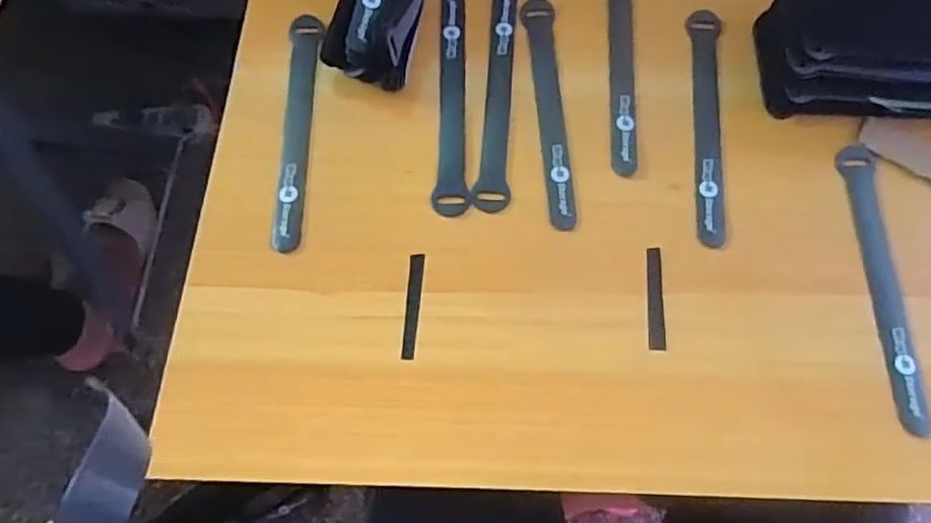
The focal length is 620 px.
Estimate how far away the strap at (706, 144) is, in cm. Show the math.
Opposite edges: (703, 10), (709, 248)
Actual size ≈ 17.7 cm
Size in pixels = sqrt((709 - 703)^2 + (248 - 10)^2) = 238 px
Distance = focal length * actual size / size in pixels = 620 * 17.7 / 238 = 46.1 cm
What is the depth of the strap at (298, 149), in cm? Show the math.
Opposite edges: (308, 15), (286, 254)
Actual size ≈ 17.9 cm
Size in pixels = sqrt((308 - 286)^2 + (254 - 15)^2) = 240 px
Distance = focal length * actual size / size in pixels = 620 * 17.9 / 240 = 46.2 cm
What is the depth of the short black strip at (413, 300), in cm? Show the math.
Opposite edges: (418, 253), (407, 360)
Actual size ≈ 7.1 cm
Size in pixels = sqrt((418 - 407)^2 + (360 - 253)^2) = 108 px
Distance = focal length * actual size / size in pixels = 620 * 7.1 / 108 = 40.8 cm
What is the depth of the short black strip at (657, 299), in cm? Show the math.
Opposite edges: (651, 247), (657, 351)
Actual size ≈ 6.8 cm
Size in pixels = sqrt((657 - 651)^2 + (351 - 247)^2) = 104 px
Distance = focal length * actual size / size in pixels = 620 * 6.8 / 104 = 40.5 cm
